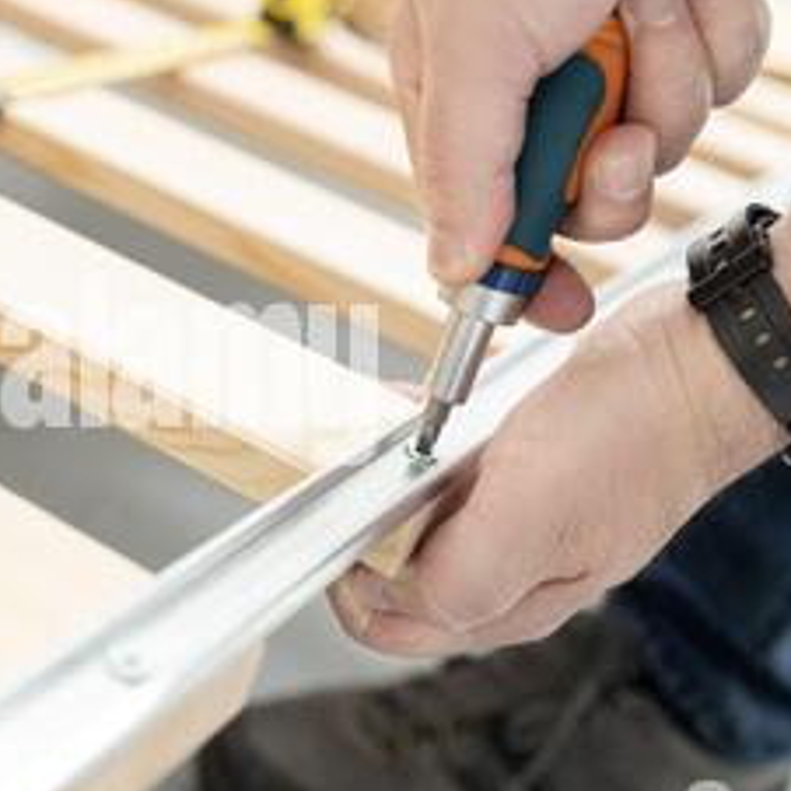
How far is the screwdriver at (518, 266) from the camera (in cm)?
54.1
